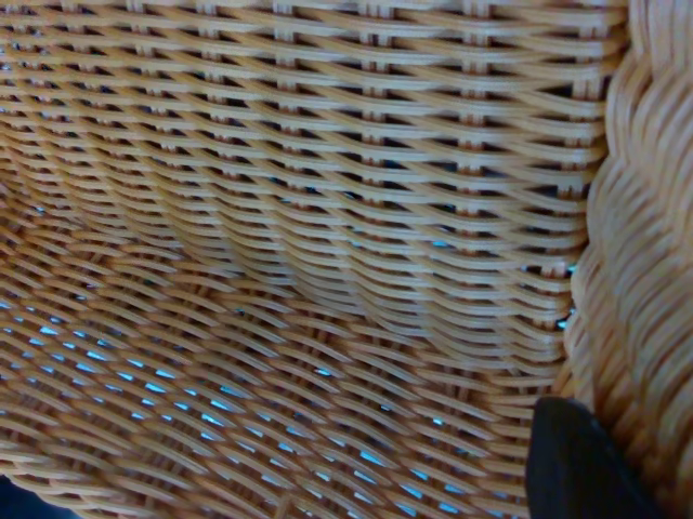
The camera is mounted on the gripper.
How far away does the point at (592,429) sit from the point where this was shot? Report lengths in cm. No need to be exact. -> ~10 cm
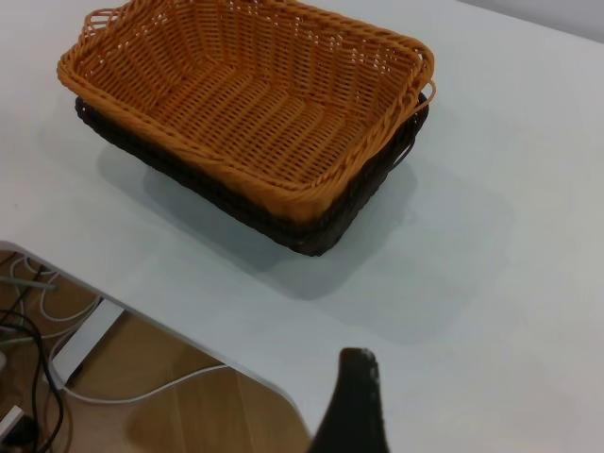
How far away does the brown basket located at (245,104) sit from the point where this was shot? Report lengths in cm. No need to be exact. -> ~61 cm
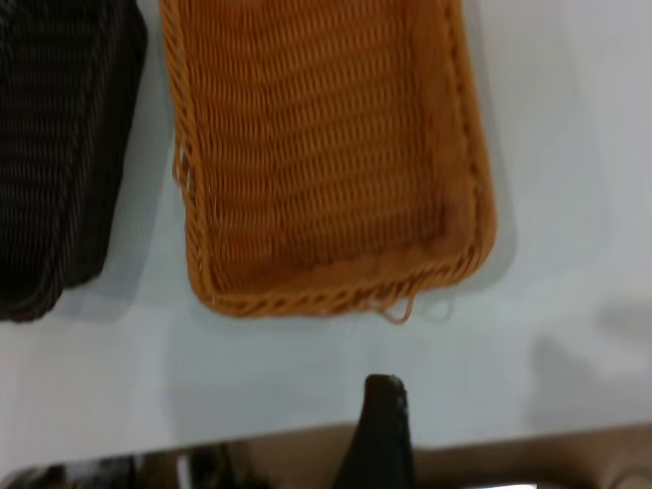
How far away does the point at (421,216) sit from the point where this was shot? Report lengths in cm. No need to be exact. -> ~44 cm
